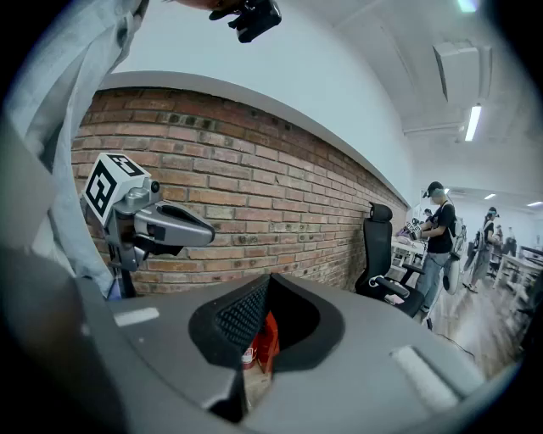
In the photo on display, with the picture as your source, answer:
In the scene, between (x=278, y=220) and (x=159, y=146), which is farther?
(x=278, y=220)

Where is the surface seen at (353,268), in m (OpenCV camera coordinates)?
(0.859, 0.595, 1.170)

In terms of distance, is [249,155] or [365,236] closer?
[249,155]

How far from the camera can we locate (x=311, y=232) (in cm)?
77.0

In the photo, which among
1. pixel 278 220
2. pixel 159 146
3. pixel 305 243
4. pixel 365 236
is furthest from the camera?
pixel 365 236

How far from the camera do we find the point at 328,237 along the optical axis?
864 millimetres

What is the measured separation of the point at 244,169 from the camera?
1.728 ft

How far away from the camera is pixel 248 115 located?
49.4 cm

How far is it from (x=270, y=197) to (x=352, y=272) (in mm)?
1268

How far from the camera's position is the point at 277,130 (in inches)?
22.53

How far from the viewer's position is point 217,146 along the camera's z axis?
459 millimetres

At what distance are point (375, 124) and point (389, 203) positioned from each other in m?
1.35

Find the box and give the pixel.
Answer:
(265,336)

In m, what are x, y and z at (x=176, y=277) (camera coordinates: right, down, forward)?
(-0.407, 0.276, 0.432)

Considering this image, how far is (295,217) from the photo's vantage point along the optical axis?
691mm

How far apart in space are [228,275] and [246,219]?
27.8 cm

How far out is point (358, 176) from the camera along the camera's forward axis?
0.99 m

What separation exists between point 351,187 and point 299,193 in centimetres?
56.6
